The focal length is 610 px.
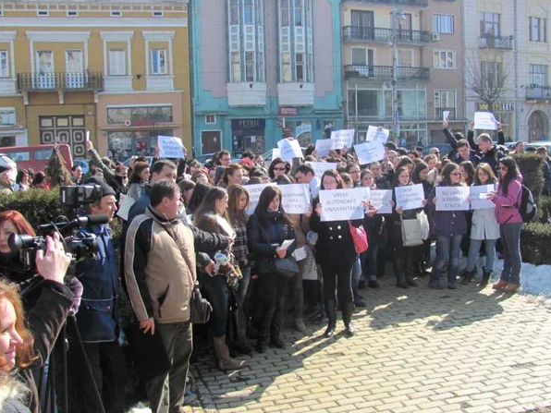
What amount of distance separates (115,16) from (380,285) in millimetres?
31580

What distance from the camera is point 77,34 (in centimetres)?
3599

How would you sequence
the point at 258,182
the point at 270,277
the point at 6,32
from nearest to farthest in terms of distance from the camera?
the point at 270,277 < the point at 258,182 < the point at 6,32

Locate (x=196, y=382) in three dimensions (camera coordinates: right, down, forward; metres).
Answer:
(-0.79, 1.77, 6.14)

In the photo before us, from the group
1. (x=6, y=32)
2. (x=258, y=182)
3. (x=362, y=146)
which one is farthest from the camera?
(x=6, y=32)

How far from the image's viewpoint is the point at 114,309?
4808 millimetres

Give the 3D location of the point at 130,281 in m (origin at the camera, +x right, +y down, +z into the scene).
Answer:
(-1.11, 0.57, 4.68)

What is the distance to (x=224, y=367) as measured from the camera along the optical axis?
20.9ft

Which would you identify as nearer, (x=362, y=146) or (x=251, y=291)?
(x=251, y=291)

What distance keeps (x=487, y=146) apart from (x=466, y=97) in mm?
37973

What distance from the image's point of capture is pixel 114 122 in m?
36.8

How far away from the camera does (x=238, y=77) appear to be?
38.8m

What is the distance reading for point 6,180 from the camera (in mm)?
10755

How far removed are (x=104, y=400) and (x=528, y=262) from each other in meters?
7.51

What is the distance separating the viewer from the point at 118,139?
121ft

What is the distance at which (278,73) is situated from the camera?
3997cm

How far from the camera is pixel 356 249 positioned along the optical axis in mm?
7333

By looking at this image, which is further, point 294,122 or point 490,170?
point 294,122

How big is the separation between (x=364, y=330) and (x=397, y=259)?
2313 mm

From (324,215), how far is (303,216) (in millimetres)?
614

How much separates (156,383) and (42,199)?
2914mm

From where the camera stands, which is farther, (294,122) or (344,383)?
(294,122)

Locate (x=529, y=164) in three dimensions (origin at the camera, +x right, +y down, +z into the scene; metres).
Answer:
(4.57, -0.75, 10.86)
